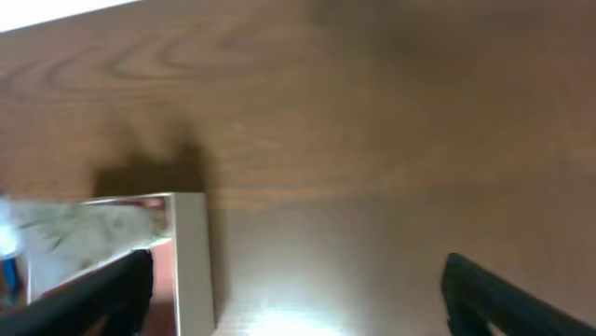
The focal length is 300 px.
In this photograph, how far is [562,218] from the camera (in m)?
0.362

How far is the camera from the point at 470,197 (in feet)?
1.247

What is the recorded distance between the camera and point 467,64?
396 millimetres

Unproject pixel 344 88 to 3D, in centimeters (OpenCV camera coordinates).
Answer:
(6.8, -10.8, 41.7)

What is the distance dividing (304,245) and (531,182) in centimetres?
29.6

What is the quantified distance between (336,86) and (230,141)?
6.65 inches

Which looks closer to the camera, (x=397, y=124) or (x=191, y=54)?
(x=397, y=124)

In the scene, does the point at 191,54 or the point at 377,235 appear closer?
the point at 377,235

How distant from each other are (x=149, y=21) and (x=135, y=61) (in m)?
0.066

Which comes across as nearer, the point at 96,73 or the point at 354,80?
the point at 354,80

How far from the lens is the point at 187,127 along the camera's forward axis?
1.466 ft

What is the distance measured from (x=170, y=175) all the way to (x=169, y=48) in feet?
0.649

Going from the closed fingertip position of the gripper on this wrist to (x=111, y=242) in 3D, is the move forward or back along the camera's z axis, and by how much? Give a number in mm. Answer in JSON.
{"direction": "forward", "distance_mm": 219}

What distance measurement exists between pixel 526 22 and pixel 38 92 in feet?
2.408

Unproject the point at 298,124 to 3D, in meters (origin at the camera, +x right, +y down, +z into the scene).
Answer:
(0.005, -0.058, 0.422)

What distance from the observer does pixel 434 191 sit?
387 mm

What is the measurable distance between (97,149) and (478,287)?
530mm

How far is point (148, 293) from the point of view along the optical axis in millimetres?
94

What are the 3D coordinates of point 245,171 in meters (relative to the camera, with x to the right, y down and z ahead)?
(-0.070, 0.007, 0.427)

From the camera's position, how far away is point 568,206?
0.362 meters

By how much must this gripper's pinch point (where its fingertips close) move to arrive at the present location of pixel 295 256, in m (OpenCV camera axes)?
(0.001, 0.085, 0.311)

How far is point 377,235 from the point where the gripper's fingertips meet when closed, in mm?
321

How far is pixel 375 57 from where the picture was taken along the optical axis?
415 millimetres

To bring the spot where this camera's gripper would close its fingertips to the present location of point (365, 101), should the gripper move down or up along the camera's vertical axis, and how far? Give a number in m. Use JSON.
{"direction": "up", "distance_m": 0.124}

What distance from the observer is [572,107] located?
1.221 feet
